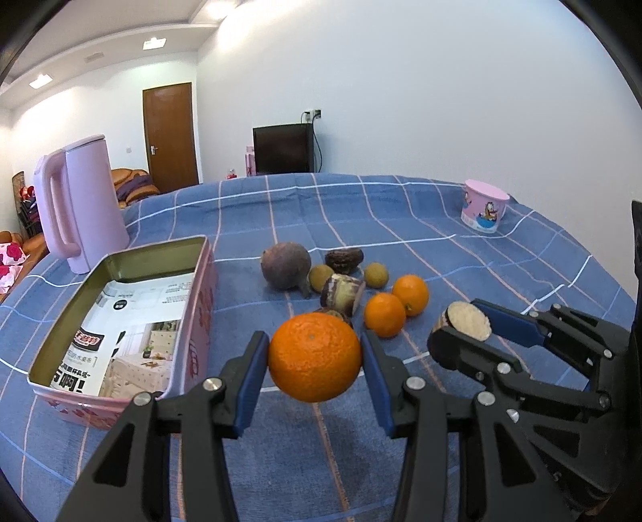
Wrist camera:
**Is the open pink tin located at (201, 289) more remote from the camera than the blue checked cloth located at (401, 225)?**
No.

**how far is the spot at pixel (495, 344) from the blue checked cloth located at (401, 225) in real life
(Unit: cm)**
Approximately 26.5cm.

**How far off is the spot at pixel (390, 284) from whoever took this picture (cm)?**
The spot at pixel (390, 284) sits about 25.2cm away.

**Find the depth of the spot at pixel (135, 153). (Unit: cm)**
276.5cm, roughly.

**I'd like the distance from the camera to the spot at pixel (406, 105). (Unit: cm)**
I'd say 101.0cm.

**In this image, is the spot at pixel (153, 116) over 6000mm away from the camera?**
No.

